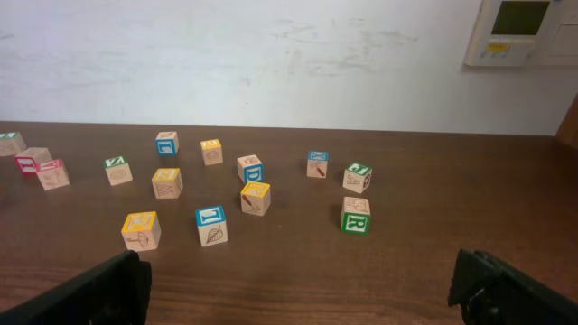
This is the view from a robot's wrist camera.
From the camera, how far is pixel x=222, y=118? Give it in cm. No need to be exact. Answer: 63 cm
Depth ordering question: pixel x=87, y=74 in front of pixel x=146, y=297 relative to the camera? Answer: no
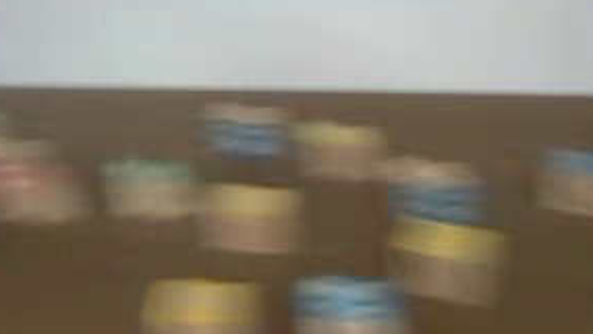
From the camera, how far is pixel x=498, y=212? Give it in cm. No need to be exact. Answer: 45 cm
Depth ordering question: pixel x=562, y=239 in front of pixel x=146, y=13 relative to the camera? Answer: yes
